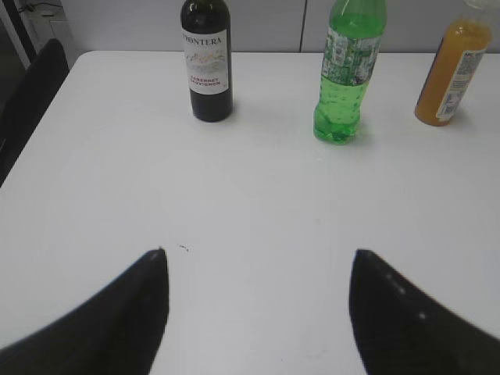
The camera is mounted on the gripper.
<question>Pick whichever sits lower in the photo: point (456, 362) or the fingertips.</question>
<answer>In the photo, point (456, 362) appears lower than the fingertips.</answer>
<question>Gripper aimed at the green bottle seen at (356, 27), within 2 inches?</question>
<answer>no</answer>
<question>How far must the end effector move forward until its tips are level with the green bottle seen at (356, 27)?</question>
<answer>Still 32.9 centimetres.</answer>
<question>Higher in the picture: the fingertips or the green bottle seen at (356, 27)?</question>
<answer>The green bottle seen at (356, 27) is higher in the picture.</answer>
